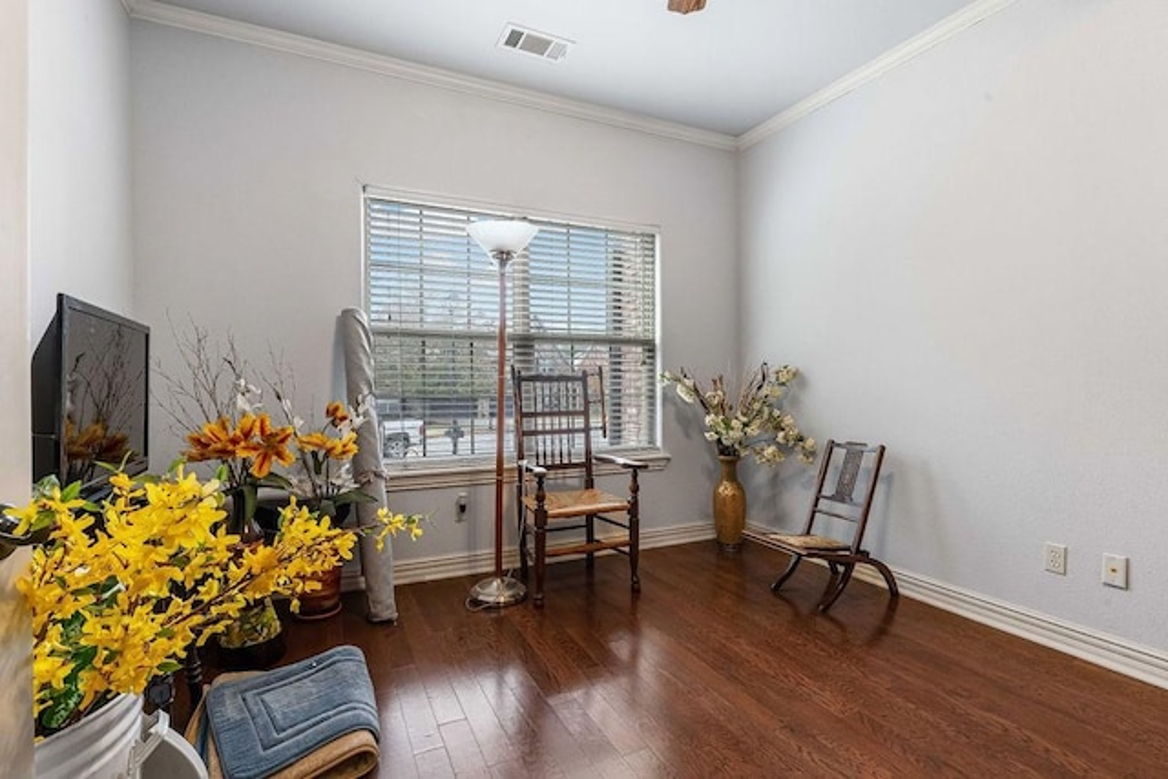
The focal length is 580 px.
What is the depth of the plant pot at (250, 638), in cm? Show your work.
Opposite edges: (260, 600), (260, 669)
Physical size ≈ 25.3 cm
Size in the image = 669 - 600 = 69 px
Distance = focal length · physical size / size in the image = 580 · 25.3 / 69 = 212.7 cm
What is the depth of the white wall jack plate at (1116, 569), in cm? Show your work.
Opposite edges: (1115, 554), (1115, 588)
Physical size ≈ 12.8 cm
Size in the image = 588 - 554 = 34 px
Distance = focal length · physical size / size in the image = 580 · 12.8 / 34 = 218.4 cm
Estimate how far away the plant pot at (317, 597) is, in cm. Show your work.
Opposite edges: (294, 616), (342, 571)
Physical size ≈ 28.7 cm
Size in the image = √((342 - 294)² + (616 - 571)²) = 66 px
Distance = focal length · physical size / size in the image = 580 · 28.7 / 66 = 252.2 cm
